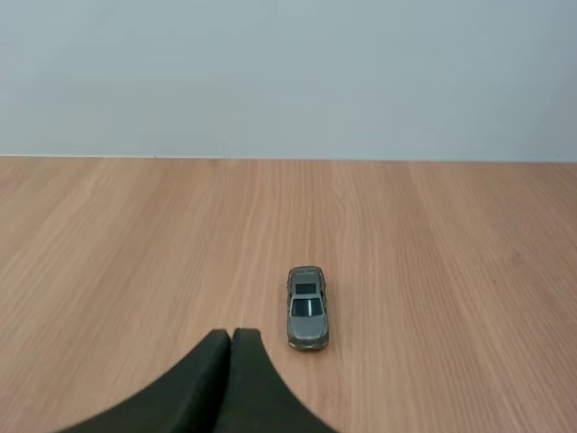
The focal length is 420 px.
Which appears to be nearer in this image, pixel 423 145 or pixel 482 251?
pixel 482 251

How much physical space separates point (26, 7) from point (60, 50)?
0.146 feet

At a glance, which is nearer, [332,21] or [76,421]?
[76,421]

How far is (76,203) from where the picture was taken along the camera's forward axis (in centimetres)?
41.1

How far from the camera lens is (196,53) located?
0.421 m

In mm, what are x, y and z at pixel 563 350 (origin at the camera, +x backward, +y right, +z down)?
(-263, 173, 84)

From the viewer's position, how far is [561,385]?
9.57 inches

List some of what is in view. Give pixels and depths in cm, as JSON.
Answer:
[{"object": "car", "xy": [308, 309], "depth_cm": 26.8}, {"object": "table", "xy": [94, 261], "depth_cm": 33.8}]

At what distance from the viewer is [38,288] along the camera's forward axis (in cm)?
31.2

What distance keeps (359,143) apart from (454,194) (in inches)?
4.53

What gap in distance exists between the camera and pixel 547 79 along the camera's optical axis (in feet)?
1.378

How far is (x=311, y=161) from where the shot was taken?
475mm

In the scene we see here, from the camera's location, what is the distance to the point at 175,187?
433mm

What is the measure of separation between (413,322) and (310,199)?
169mm

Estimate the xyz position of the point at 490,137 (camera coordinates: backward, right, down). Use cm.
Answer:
(-45.7, 21.6, -8.4)

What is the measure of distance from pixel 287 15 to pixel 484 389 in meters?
0.346

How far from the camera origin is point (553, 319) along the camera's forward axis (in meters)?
0.284

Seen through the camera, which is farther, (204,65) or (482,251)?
(204,65)
